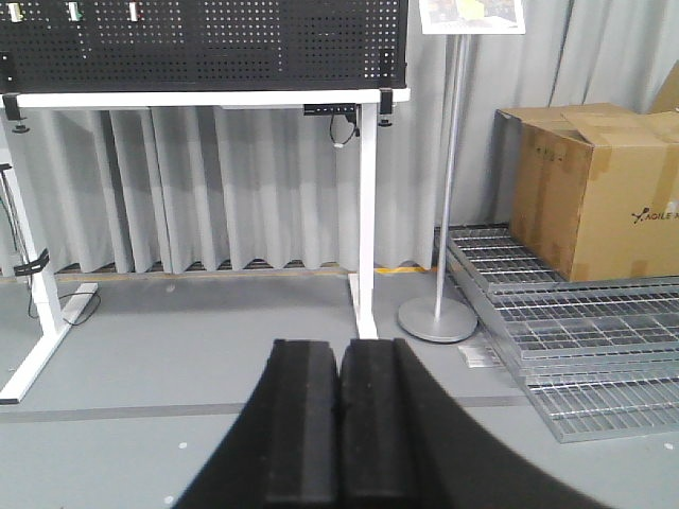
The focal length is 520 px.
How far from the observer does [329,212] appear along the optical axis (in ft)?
7.072

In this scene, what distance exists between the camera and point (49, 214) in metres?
2.081

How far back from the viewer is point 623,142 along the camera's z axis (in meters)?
1.543

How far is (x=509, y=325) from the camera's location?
5.339ft

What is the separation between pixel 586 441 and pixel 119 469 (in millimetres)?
1161

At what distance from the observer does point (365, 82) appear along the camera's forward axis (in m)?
1.296

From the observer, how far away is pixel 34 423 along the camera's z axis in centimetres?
142.0

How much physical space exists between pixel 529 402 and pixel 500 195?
1.075 m

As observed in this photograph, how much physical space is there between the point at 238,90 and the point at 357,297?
38.59 inches

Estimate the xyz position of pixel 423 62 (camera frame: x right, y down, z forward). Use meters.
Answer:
(0.309, -0.644, 1.926)

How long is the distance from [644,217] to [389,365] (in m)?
1.786

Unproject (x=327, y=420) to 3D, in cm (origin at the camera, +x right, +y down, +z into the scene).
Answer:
(-0.2, 3.2, 9.1)

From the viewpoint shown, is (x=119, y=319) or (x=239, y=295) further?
(x=239, y=295)

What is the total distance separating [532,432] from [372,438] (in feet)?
4.831

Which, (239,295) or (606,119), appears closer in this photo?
(606,119)

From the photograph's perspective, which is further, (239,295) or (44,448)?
(239,295)

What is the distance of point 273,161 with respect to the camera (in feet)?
6.656

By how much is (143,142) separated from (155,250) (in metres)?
0.460

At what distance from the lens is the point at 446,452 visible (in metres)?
0.077

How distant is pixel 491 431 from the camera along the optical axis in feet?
4.525

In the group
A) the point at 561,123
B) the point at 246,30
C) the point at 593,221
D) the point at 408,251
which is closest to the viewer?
the point at 246,30

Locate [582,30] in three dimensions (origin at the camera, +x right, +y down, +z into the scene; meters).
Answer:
(0.941, -0.804, 2.045)

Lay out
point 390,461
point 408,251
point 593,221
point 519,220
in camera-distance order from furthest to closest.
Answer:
point 408,251, point 519,220, point 593,221, point 390,461
